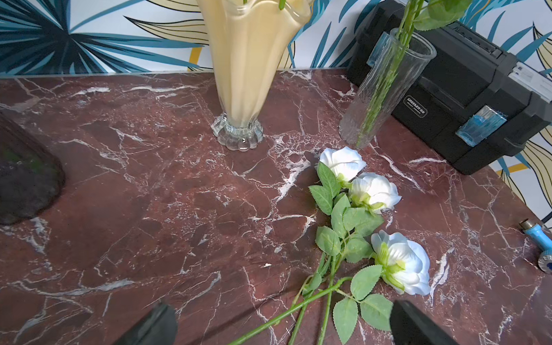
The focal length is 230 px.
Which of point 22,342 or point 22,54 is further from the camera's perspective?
point 22,54

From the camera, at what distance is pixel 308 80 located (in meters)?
0.594

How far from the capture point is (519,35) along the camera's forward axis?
1.769 ft

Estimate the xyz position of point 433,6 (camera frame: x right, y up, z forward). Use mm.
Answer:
(187, 184, 272)

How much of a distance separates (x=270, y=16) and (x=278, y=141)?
229 mm

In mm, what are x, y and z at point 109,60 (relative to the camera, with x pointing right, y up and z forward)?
(-320, 202, 457)

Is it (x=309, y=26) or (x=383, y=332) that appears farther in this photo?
(x=309, y=26)

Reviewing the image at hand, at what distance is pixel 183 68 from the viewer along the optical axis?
1.703ft

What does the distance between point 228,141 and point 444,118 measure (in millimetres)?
475

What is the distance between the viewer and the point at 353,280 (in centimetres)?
29.2

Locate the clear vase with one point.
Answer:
(386, 89)

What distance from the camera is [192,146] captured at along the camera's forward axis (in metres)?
0.399

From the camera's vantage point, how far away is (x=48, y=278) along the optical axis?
0.256 m

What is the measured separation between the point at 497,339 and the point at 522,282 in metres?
0.142

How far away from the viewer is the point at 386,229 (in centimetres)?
39.6

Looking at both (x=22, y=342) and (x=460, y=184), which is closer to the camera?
(x=22, y=342)

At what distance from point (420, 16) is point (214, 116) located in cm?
35.4

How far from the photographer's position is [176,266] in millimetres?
291
